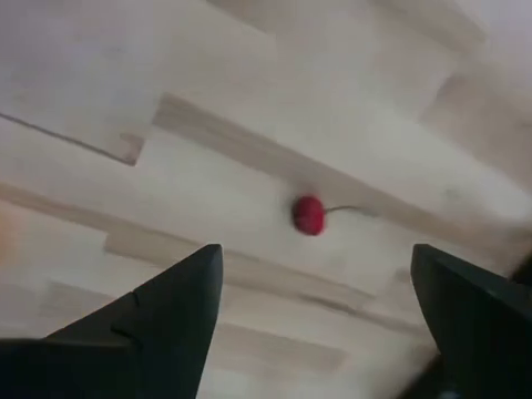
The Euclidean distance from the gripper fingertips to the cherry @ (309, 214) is 9cm.
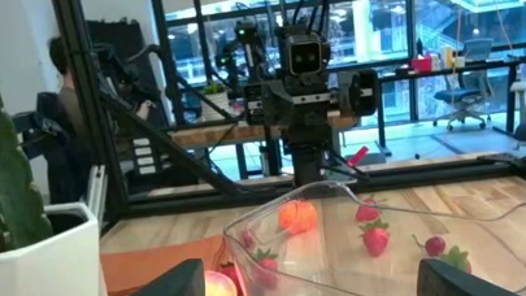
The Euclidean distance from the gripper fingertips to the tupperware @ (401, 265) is 38cm.
